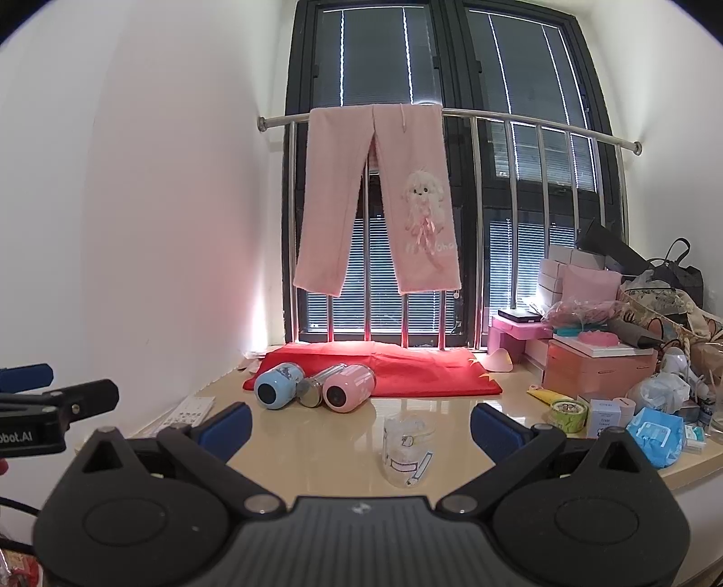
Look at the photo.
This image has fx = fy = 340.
Tell me how far into the scene the spot at (236, 307) sits, measured from the camera.
Approximately 40.0 inches
Tell me how far into the scene the spot at (413, 248) sits, measured from the camera.
Approximately 40.1 inches
Tell me how far into the scene the spot at (283, 266) sits, measured from the camera.
Approximately 49.1 inches
Tell me how far into the scene the spot at (312, 179) sits, measured from the camera.
Approximately 40.6 inches
Tell me how far into the scene the spot at (282, 402) sits, measured from the camera.
Approximately 26.9 inches
Tell me how far into the scene the spot at (485, 173) sits, measured from the camera.
Approximately 43.3 inches
